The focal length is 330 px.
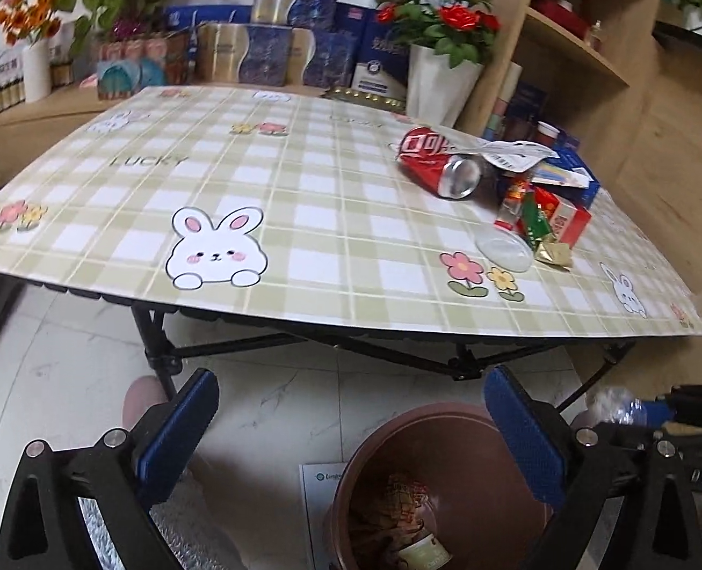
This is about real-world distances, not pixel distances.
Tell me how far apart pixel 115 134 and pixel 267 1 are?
572 millimetres

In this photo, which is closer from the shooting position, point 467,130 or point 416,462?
point 416,462

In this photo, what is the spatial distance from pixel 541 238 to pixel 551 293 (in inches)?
2.63

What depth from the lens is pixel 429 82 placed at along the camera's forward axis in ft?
2.043

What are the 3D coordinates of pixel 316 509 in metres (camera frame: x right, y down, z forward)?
(-0.056, 0.373, 0.454)

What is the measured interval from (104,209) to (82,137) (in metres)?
0.225

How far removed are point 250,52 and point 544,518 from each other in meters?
1.043

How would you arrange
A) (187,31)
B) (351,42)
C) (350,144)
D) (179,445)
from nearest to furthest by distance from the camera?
(179,445) → (350,144) → (187,31) → (351,42)

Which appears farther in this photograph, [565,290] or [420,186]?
[420,186]

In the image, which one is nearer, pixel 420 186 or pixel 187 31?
pixel 420 186

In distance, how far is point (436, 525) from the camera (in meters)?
0.423

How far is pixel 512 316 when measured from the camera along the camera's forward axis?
23.9cm

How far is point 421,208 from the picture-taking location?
12.85 inches

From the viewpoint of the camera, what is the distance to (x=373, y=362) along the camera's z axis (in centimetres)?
77.2

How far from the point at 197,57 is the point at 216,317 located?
33.22 inches

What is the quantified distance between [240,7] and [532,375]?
4.373 ft

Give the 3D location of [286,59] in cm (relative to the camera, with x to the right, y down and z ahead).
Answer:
(-16.3, -56.3, 67.5)

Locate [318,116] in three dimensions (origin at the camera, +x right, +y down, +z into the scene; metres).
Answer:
(-0.053, -0.273, 0.485)

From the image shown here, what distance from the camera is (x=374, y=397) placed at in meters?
0.707

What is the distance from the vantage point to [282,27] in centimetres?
61.3

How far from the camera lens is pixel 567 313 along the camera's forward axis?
261 millimetres

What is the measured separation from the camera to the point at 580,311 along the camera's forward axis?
10.59 inches

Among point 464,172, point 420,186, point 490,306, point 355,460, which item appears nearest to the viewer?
point 490,306
